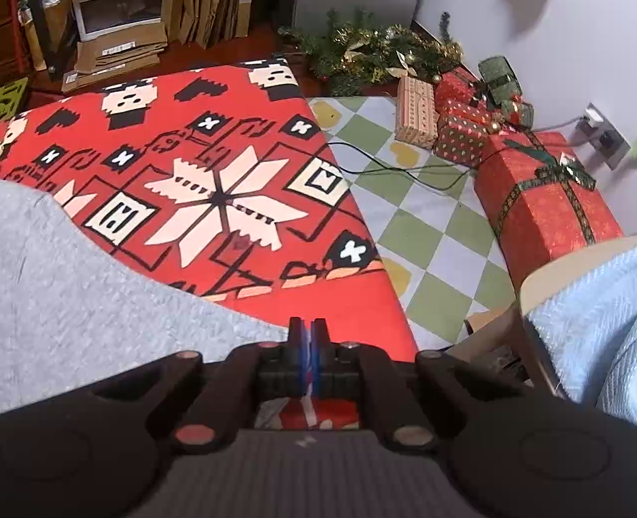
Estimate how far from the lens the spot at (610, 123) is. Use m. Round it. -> around 0.71 m
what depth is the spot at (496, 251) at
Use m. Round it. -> around 0.85 m
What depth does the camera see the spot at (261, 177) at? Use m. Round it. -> around 0.22 m
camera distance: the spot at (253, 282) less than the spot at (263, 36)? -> yes
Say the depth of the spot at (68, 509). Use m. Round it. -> around 0.03 m
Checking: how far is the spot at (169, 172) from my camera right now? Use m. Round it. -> around 0.21 m
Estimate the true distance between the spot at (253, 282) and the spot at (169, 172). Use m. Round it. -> around 0.09 m
